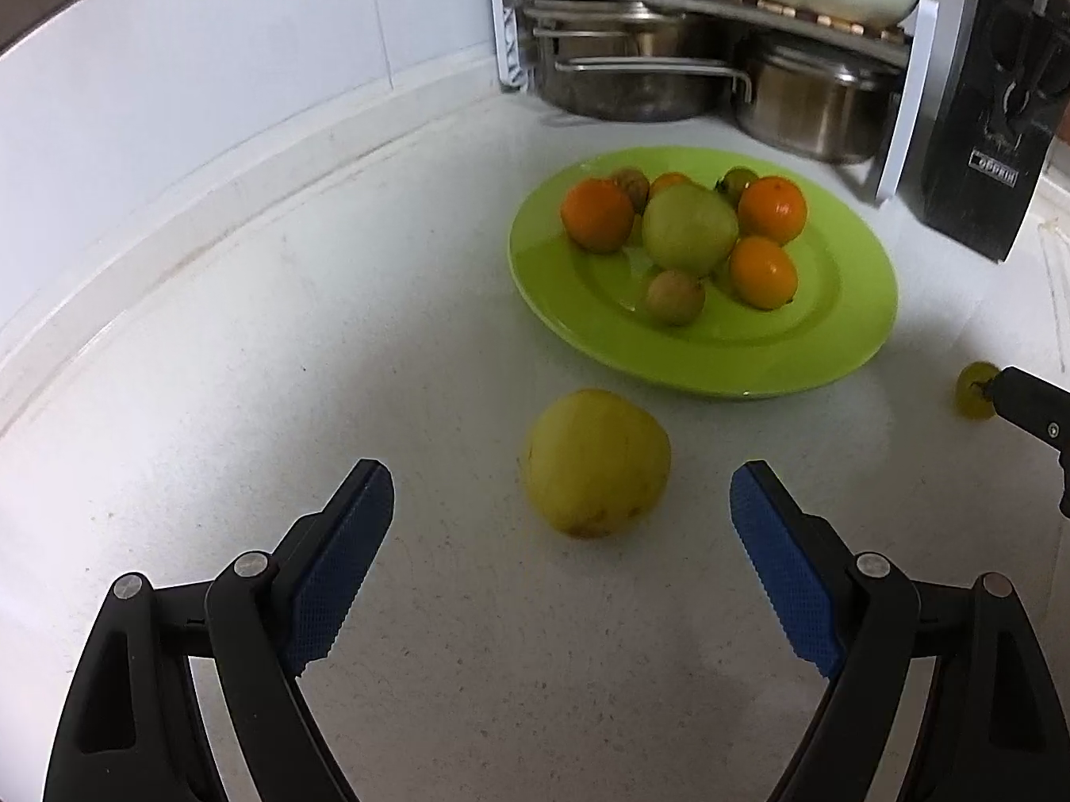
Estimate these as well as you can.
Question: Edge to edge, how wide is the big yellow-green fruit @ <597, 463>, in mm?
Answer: Roughly 47 millimetres

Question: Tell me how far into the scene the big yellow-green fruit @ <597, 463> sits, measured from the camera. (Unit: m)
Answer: Roughly 0.141 metres

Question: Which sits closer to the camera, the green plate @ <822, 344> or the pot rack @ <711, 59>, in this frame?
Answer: The green plate

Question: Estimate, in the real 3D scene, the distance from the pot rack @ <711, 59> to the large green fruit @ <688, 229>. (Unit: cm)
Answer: Roughly 26.0 centimetres

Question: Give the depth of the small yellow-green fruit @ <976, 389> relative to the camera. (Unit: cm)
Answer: Roughly 17.3 centimetres

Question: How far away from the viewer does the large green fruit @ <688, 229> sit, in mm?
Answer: Roughly 225 millimetres

